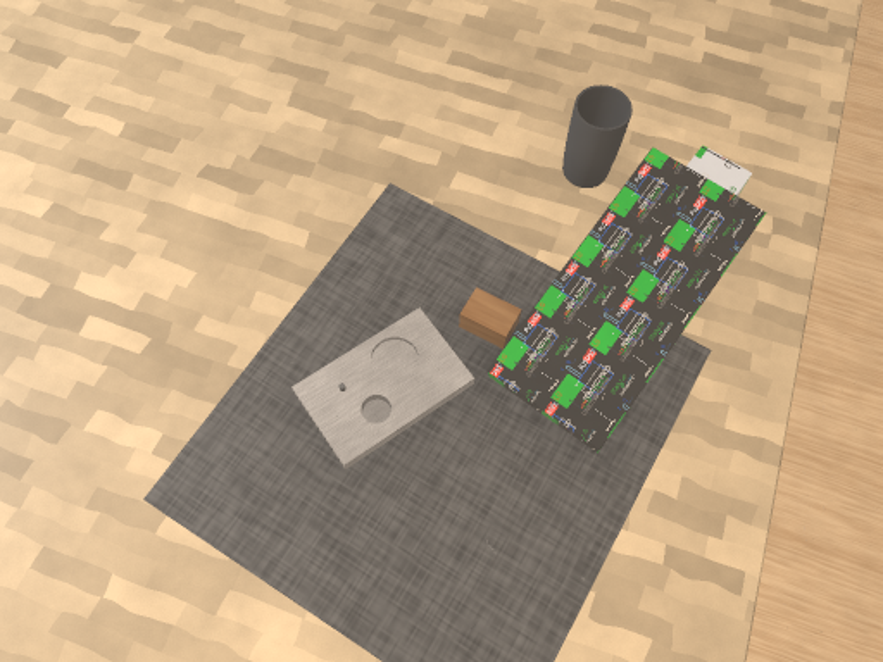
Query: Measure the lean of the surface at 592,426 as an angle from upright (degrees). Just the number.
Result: 77
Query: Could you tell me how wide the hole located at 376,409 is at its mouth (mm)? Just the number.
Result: 23
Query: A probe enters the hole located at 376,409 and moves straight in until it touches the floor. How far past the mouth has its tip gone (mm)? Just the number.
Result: 11
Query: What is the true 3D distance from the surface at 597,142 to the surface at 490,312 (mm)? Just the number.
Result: 168
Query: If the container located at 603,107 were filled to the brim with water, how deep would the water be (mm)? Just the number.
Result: 78
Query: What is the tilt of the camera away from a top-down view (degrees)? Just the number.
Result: 25
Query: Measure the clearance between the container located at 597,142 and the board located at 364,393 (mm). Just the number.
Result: 189
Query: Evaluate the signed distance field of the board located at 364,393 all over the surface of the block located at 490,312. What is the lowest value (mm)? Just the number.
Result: 20
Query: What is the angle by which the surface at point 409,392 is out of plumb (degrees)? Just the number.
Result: 90
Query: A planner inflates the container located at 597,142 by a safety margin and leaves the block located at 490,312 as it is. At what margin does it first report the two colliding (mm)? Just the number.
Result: 147
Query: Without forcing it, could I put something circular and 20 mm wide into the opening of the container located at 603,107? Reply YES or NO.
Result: YES
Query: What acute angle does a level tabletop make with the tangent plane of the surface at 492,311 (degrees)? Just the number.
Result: 0
